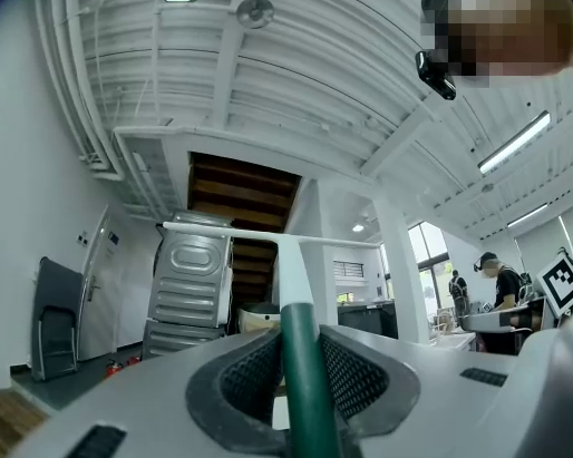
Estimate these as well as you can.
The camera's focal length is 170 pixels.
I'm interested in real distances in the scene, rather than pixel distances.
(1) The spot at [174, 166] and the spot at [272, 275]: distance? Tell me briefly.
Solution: About 2.13 m apart.
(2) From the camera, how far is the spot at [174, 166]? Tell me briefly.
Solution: The depth is 1.61 m.
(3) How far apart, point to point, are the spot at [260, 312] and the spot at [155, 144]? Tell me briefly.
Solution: Close to 2.26 m.
